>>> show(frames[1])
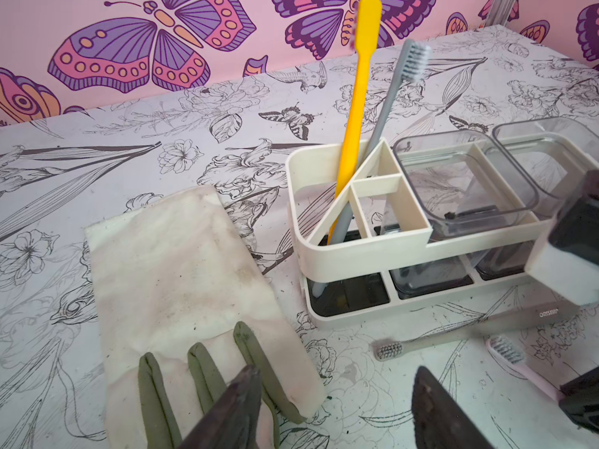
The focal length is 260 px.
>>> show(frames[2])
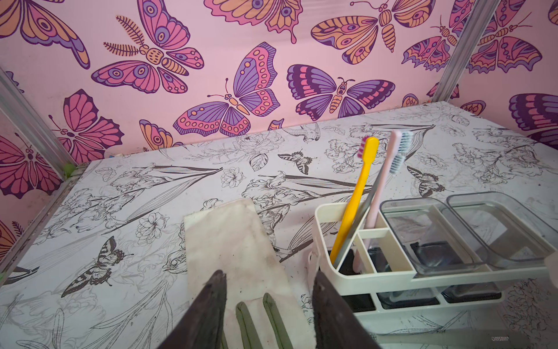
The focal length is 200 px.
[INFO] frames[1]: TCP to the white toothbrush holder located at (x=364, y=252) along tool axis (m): 0.06
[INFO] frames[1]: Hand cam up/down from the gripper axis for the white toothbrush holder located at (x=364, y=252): up
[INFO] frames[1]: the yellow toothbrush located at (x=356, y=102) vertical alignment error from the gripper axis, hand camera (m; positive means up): 0.08
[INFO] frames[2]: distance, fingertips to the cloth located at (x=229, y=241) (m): 0.23
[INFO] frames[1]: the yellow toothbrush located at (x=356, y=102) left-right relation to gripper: right
